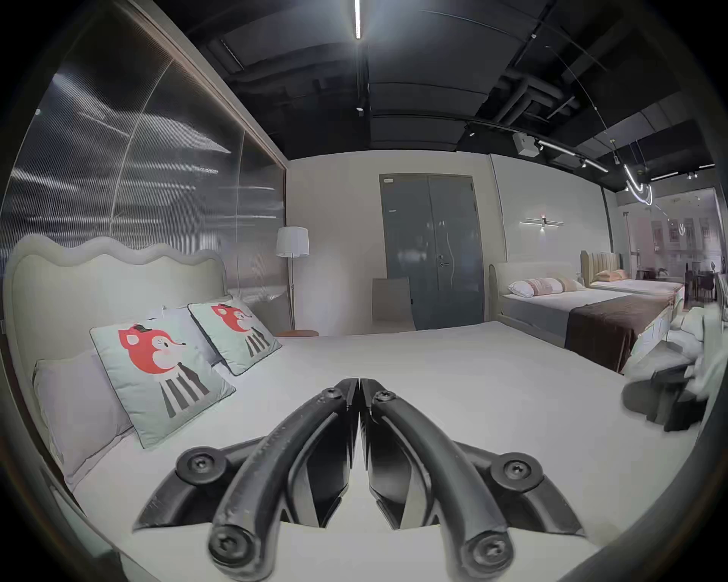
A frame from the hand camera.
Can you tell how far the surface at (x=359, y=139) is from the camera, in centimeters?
Approximately 275.8 centimeters
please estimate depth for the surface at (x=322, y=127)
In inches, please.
Approximately 108.2 inches
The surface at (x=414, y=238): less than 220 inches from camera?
Yep
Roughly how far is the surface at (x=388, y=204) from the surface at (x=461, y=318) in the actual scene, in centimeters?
Approximately 194.7 centimeters
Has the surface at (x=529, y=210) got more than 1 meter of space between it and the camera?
Yep
